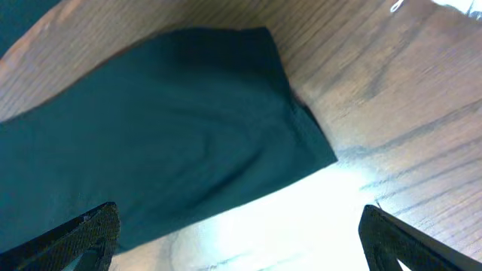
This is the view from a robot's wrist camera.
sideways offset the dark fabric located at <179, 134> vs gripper Something like 45 mm to the left.
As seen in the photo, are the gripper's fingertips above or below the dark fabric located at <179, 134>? The gripper's fingertips appear below the dark fabric located at <179, 134> in the photo.
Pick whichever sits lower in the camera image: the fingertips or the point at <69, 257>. In the camera image, the point at <69, 257> appears lower than the fingertips.
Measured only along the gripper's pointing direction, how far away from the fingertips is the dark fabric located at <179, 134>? 97 mm forward.
